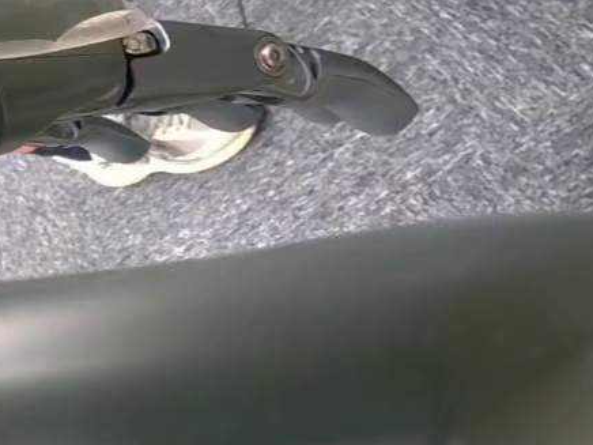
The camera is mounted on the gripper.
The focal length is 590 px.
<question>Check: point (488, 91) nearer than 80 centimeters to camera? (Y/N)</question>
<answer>Y</answer>
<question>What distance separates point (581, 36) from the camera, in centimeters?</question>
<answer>58.9</answer>
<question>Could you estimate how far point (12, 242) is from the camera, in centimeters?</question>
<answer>93.8</answer>
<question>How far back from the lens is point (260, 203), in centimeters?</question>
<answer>72.3</answer>
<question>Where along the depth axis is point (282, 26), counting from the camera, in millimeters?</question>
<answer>744</answer>
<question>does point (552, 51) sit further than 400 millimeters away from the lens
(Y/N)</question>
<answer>Y</answer>
